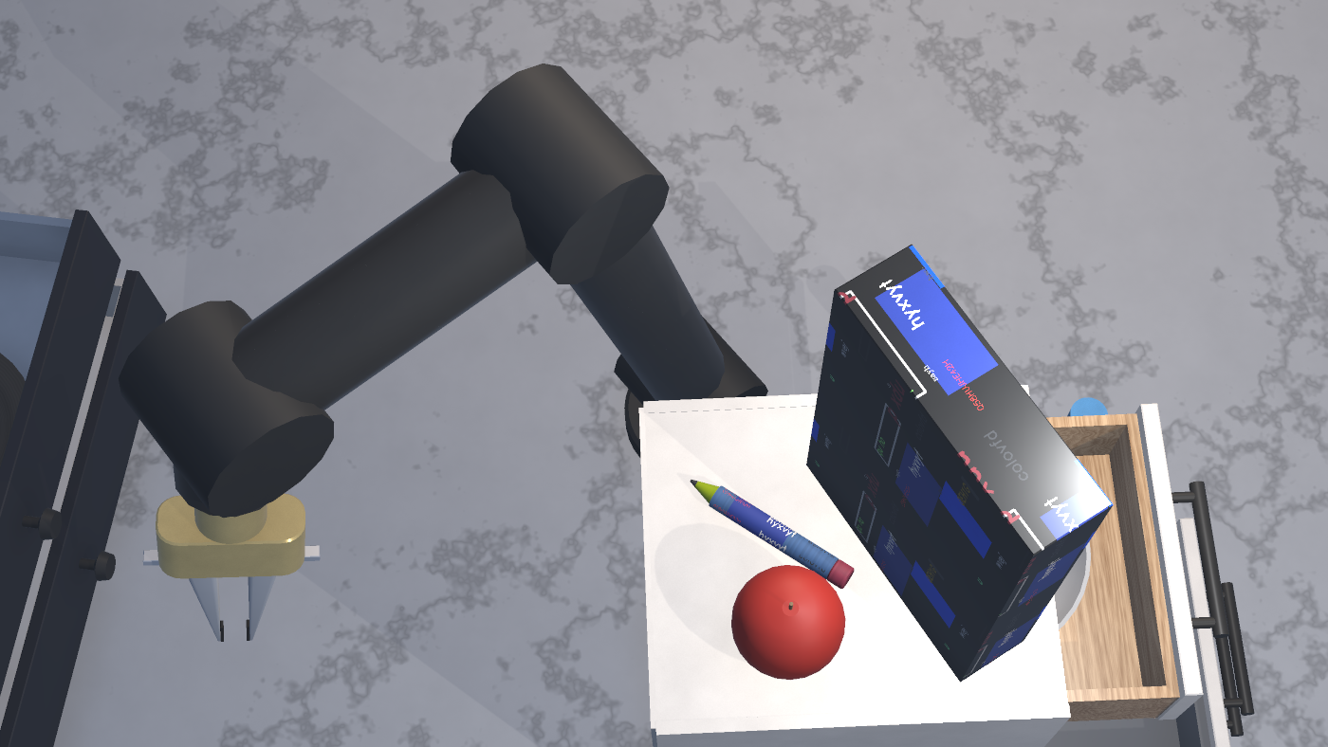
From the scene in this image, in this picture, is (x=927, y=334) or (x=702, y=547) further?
(x=702, y=547)

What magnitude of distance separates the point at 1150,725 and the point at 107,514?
0.971 meters

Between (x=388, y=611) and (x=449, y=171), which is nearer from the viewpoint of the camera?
(x=388, y=611)

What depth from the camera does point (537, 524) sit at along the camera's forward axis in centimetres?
173.4

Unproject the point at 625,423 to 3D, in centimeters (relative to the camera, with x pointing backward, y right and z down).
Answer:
(-175.2, -3.7, 4.8)

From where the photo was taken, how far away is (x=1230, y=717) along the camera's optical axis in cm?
159.7

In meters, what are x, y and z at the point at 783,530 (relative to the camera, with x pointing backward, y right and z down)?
(-1.226, 0.081, 0.107)

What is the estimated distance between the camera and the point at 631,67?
1.931 meters

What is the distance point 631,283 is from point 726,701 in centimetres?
30.7

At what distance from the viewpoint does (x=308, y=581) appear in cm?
171.6

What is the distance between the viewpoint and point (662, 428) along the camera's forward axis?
1274mm

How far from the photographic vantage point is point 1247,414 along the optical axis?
1.765 meters

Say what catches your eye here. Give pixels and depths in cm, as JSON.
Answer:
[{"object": "box", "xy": [945, 464], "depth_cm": 98.7}]

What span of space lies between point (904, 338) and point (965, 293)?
85.5 cm

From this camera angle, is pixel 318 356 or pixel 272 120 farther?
pixel 272 120

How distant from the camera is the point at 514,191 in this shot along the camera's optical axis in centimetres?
114.2

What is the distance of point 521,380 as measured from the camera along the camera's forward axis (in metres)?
1.793

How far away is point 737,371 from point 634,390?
3.96 inches
